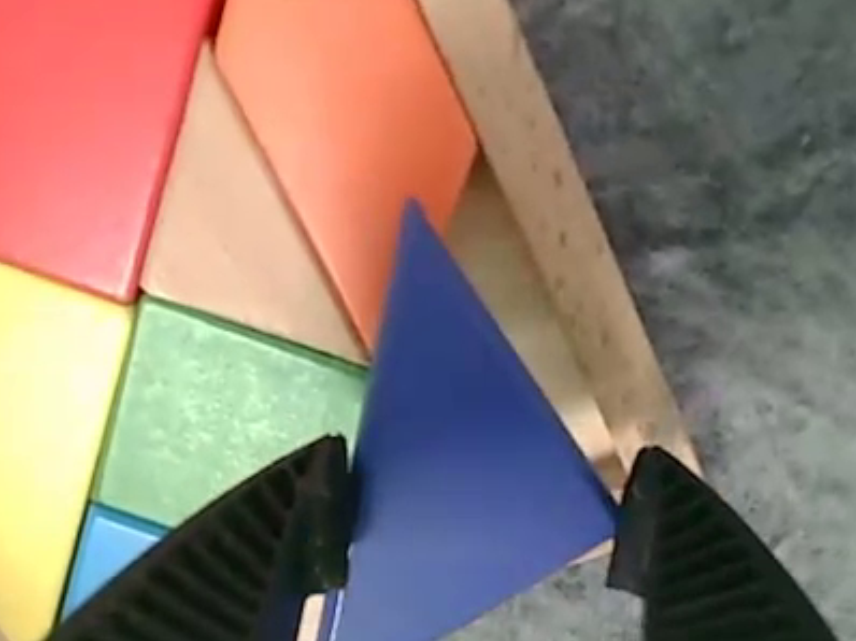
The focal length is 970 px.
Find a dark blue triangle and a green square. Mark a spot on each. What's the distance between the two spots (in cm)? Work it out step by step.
Dark blue triangle: pixel (482, 495), depth: about 11.8 cm
Green square: pixel (220, 399), depth: about 13.6 cm
Gap in the image plane: about 3.7 cm
Depth gap = 13.6 - 11.8 = 1.8 cm
Straight-line distance = sqrt(gap in the image plane^2 + depth gap^2) = sqrt(3.7^2 + 1.8^2) = 4.1 cm
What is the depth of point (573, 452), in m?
0.116
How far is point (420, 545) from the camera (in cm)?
12.1
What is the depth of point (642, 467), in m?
0.117
